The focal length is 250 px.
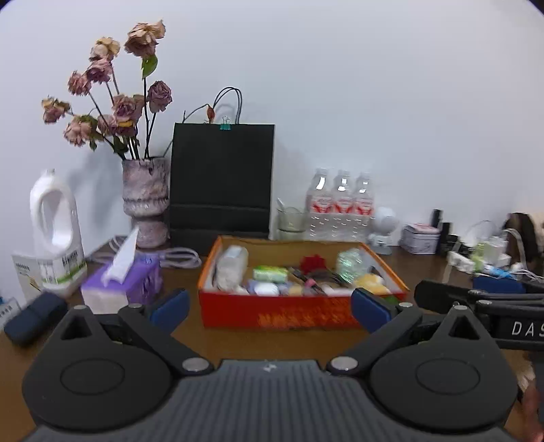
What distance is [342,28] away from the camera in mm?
568

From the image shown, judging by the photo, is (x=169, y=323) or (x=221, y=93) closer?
(x=169, y=323)

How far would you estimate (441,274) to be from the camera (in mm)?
568

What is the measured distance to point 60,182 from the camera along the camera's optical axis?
35.0 cm

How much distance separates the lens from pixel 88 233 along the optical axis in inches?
28.64

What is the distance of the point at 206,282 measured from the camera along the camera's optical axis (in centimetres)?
37.7

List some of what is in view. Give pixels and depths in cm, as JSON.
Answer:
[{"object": "worktop", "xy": [272, 343], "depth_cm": 34.2}, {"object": "box", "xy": [299, 311], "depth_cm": 36.5}]

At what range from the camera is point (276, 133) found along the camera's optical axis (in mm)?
666

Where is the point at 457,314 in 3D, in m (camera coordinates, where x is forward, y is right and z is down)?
(0.073, 0.070, 0.032)

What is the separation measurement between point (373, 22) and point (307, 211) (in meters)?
0.659

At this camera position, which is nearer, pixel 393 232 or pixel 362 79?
pixel 362 79

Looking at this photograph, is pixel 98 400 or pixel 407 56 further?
pixel 407 56

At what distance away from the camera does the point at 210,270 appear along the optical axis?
42.3 centimetres

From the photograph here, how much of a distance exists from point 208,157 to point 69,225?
1.154 feet

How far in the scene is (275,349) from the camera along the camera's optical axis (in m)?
0.330

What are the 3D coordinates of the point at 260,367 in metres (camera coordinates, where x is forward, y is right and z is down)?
(0.059, -0.003, 0.036)

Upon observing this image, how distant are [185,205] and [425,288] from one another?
534 mm

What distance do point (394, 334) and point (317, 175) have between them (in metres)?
0.645
